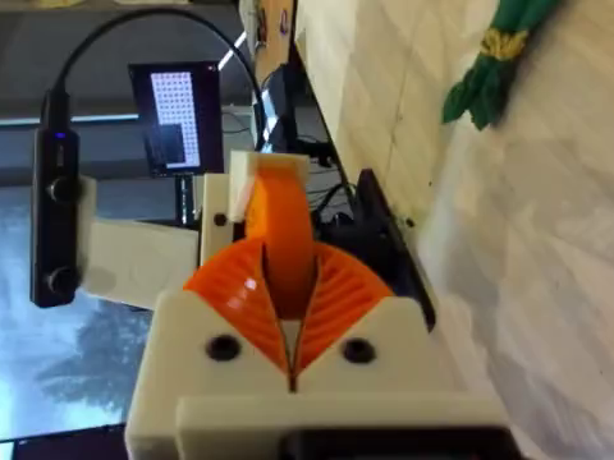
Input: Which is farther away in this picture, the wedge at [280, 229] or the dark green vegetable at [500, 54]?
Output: The dark green vegetable is further away.
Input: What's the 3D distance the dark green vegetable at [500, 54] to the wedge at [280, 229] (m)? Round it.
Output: About 0.18 m.
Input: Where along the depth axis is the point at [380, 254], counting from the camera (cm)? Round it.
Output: Around 47 cm.
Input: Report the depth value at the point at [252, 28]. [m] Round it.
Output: The camera is 2.09 m from the point at [252, 28].
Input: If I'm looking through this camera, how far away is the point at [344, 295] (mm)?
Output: Approximately 159 mm.
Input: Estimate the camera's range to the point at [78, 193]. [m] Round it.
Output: 0.31 m, roughly.
